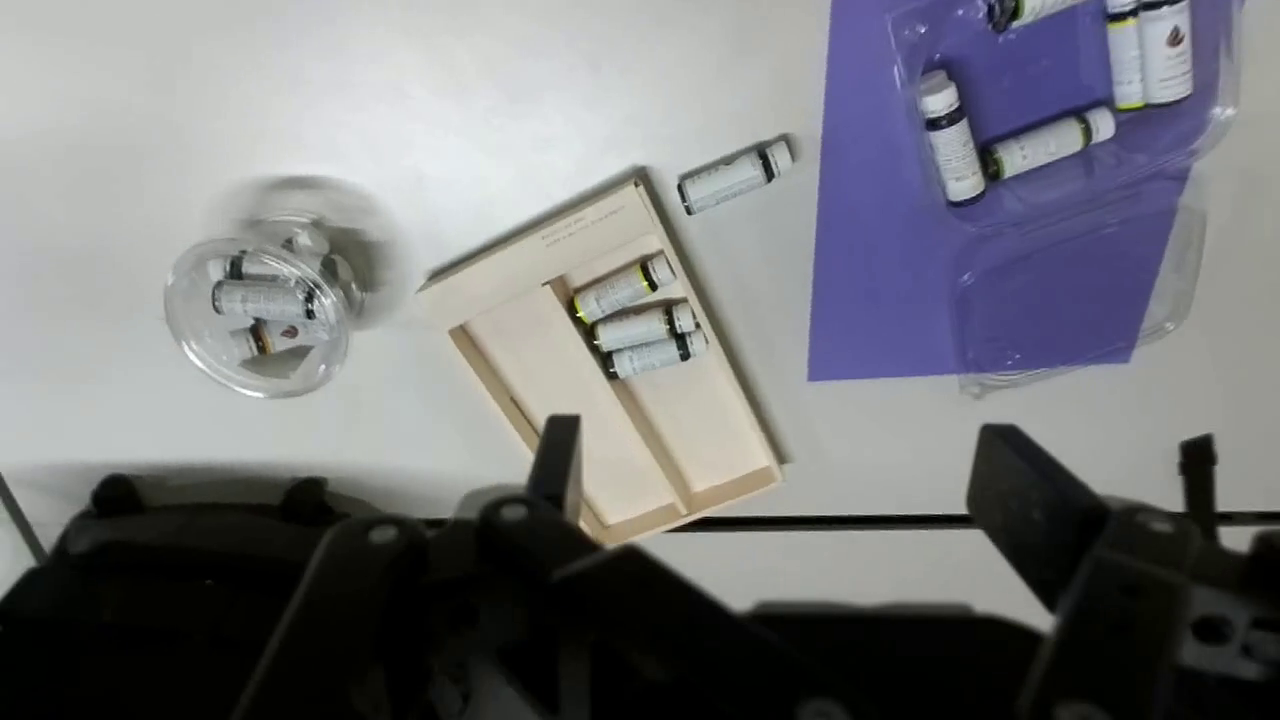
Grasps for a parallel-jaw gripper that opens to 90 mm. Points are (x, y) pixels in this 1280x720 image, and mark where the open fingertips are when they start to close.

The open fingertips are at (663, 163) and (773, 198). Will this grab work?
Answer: Yes

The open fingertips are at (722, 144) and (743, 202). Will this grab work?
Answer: Yes

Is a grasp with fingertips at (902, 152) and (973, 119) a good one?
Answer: Yes

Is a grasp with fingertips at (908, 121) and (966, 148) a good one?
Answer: No

